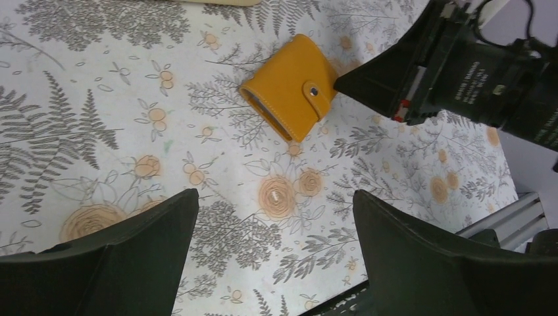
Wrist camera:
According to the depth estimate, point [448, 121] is 44.6 cm from the camera.
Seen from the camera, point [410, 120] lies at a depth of 24.7 cm.
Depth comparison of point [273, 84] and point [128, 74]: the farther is point [273, 84].
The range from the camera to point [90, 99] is 20.9 cm.
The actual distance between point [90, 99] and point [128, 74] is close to 3.5 cm.
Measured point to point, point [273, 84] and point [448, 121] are 32.5 cm apart.
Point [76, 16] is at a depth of 21.6 cm.
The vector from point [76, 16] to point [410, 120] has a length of 28.3 cm.
